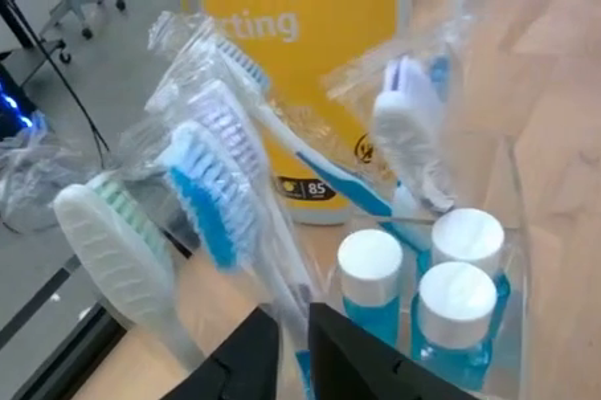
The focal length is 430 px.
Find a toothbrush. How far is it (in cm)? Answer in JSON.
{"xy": [118, 243], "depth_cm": 7.1}
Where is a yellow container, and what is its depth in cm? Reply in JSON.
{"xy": [301, 37], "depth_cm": 18.6}
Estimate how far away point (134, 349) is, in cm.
26.8
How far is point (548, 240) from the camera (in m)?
0.236
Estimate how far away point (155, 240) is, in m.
0.077
